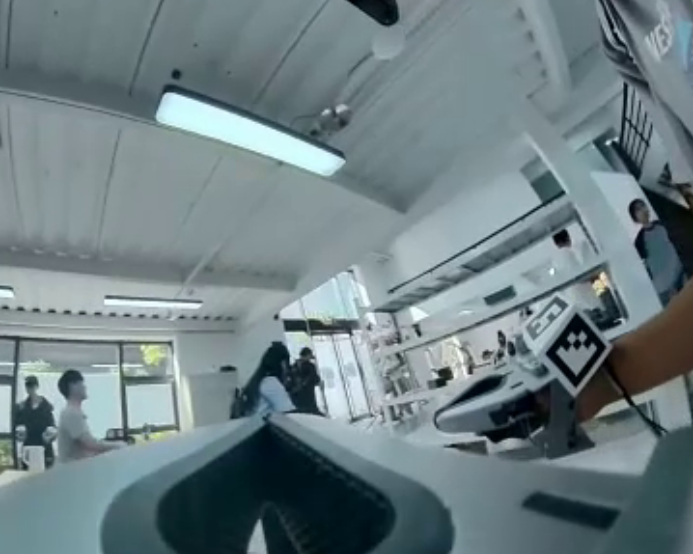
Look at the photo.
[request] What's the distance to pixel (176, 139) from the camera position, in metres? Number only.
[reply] 1.44
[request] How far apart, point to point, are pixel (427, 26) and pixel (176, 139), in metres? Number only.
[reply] 1.70
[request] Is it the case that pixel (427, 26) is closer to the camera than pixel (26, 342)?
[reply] yep
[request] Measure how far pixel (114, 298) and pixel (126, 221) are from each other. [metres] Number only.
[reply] 1.11
